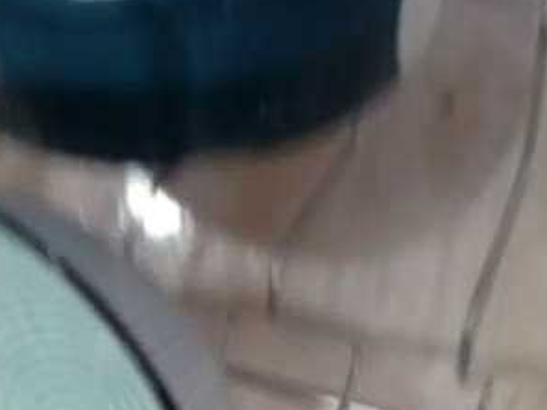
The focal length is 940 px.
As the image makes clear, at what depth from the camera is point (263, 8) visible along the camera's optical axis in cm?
14.7

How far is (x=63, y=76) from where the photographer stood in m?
0.153

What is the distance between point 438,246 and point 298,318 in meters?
0.041

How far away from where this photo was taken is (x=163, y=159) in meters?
0.166

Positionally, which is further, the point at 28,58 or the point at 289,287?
the point at 289,287

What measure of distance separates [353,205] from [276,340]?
4.1cm

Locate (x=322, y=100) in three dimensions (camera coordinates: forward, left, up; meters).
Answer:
(0.165, -0.009, 0.018)

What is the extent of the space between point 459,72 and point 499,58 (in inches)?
0.47

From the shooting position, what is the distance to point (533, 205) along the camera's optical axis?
0.245 metres

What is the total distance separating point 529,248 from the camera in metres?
0.244

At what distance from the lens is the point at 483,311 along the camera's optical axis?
243 millimetres

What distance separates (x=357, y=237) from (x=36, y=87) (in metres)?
0.116

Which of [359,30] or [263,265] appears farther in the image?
[263,265]

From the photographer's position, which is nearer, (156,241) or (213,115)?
(213,115)

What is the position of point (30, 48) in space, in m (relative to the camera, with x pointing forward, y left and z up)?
(0.151, 0.040, 0.026)

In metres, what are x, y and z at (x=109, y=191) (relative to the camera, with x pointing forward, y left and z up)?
(0.260, 0.046, 0.004)

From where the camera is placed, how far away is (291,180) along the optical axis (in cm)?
25.4

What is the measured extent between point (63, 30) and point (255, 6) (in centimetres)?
3.1

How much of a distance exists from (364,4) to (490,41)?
10.7cm

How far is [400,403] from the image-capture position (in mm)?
243

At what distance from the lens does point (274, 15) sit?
0.149 m
